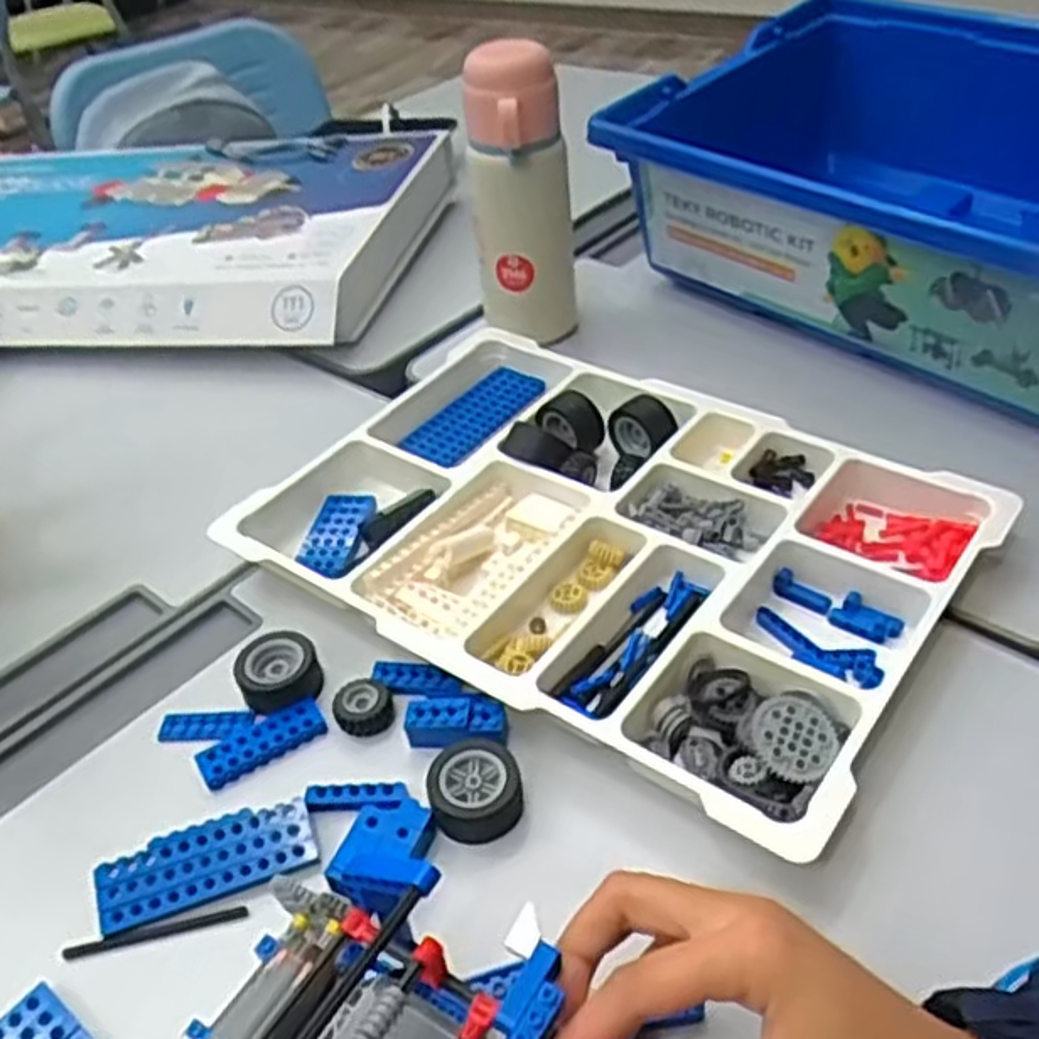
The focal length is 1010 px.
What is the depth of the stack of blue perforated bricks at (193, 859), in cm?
45.1
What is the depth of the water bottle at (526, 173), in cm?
73.1
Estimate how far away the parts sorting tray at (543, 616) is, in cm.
58.5
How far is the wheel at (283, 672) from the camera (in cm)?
53.0
